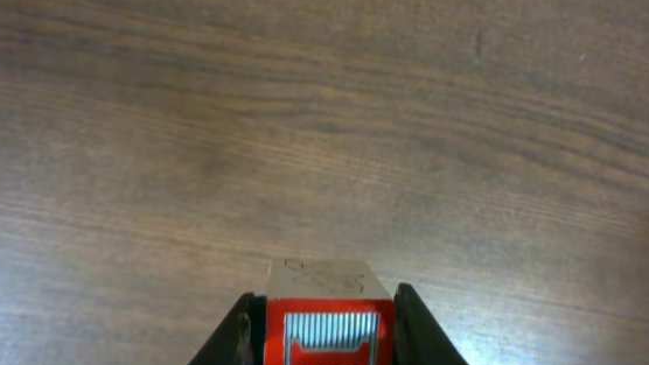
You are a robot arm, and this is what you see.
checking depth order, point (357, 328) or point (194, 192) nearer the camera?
point (357, 328)

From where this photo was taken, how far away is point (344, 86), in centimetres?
17.8

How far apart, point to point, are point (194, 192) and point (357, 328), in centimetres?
11.1

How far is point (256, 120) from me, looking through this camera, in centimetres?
17.1

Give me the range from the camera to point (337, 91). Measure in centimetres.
17.7

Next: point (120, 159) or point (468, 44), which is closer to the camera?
point (120, 159)

